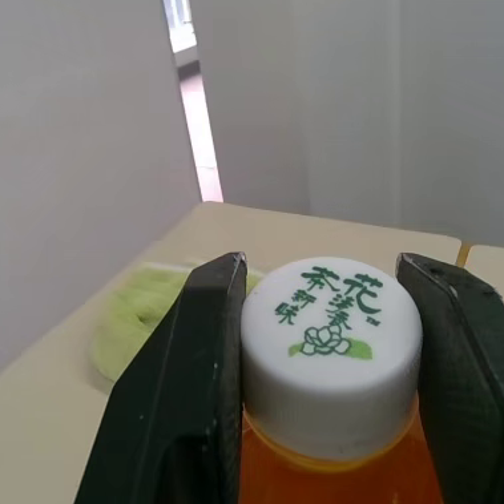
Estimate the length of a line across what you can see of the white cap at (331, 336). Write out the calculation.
Physical size ≈ 3.3 cm
Edge pixels: (331, 258), (331, 459)
Size in the image = 459 - 258 = 201 px
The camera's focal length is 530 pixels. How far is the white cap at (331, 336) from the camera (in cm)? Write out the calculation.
Depth = focal length * physical size / size in the image = 530 * 3.3 / 201 = 8.7 cm
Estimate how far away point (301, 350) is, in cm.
7.7
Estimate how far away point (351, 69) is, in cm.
84.0
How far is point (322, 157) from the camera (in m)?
0.872
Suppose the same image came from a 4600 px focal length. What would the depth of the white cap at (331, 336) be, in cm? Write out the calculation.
Depth = focal length * physical size / size in the image = 4600 * 3.3 / 201 = 75.5 cm
